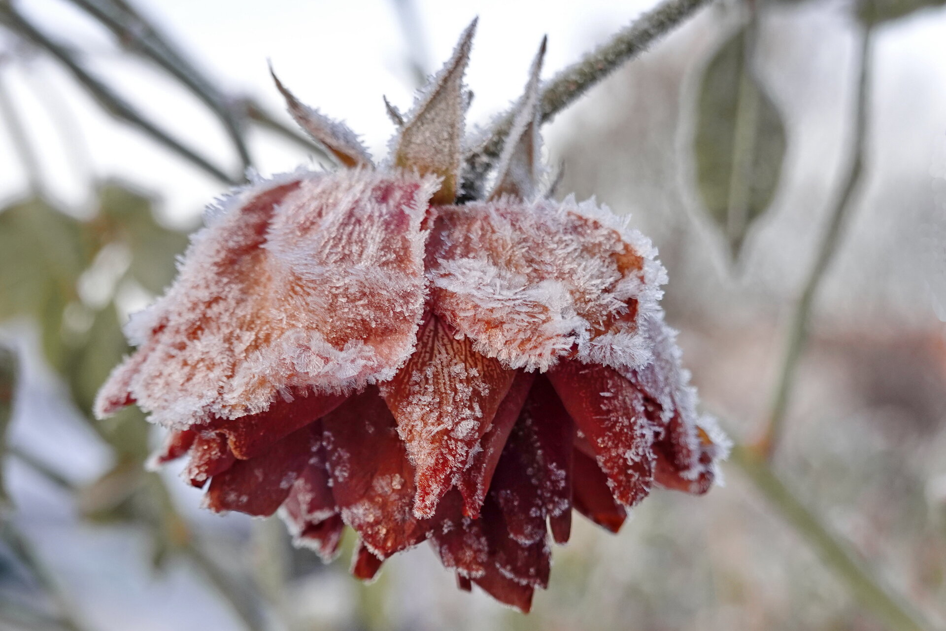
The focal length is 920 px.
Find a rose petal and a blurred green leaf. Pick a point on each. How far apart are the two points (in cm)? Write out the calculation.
Rose petal: at (284, 300), depth ≈ 9.9 cm
Blurred green leaf: at (737, 141), depth ≈ 15.8 cm
Gap in the image plane ≈ 7.1 cm
Depth gap = 15.8 − 9.9 = 5.9 cm
Total distance = √(gap in the image plane² + depth gap²) = √(7.1² + 5.9²) = 9.2 cm
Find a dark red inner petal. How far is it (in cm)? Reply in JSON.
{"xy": [444, 406], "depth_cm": 9.6}
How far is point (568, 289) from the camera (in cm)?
9.8
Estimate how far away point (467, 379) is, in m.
0.097
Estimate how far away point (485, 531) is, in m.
0.108
